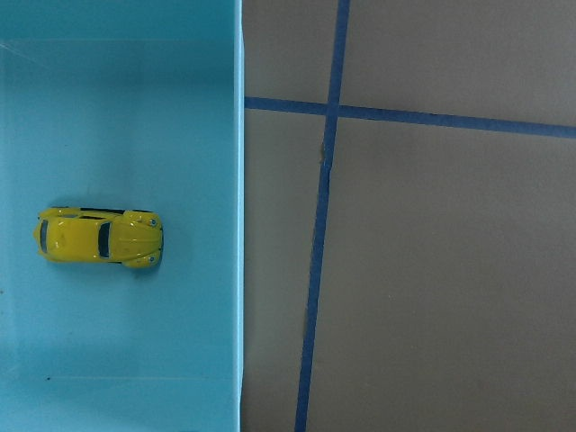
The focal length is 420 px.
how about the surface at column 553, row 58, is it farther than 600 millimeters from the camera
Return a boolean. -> false
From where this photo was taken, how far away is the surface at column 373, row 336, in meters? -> roughly 0.384 meters
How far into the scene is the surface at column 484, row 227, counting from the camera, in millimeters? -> roughly 377 millimeters
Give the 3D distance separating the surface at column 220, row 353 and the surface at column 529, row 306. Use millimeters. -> roughly 287 millimeters
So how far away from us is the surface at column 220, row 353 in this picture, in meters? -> roughly 0.381 meters
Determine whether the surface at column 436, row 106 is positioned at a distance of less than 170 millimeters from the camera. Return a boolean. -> false
